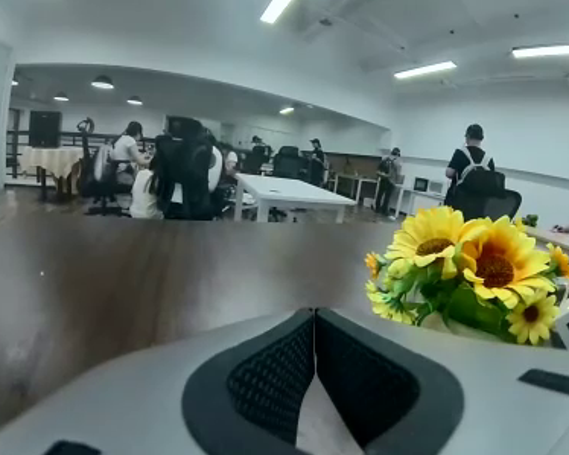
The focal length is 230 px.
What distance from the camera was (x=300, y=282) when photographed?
1.307 feet

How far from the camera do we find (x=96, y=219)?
20.12 inches

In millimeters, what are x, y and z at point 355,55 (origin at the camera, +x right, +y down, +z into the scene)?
(1344, -3385, 3640)

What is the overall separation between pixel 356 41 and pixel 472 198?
364.0 centimetres

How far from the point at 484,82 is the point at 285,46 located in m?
3.748

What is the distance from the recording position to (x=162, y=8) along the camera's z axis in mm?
2442

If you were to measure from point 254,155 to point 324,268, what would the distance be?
121.68 inches

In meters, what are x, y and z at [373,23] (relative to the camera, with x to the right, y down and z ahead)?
(1.304, -3.106, 2.538)

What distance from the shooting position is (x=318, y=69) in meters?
3.744

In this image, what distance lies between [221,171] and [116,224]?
63.17 inches

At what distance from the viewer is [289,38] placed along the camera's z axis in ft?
11.016

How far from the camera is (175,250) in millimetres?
439

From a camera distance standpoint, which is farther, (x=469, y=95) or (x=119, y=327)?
(x=469, y=95)

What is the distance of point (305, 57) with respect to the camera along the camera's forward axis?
3.575 m

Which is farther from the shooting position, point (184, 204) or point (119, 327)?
point (184, 204)

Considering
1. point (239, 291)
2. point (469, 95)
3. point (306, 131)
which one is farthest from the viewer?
point (306, 131)

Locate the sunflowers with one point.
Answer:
[472, 265]

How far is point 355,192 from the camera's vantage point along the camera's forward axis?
5.577m
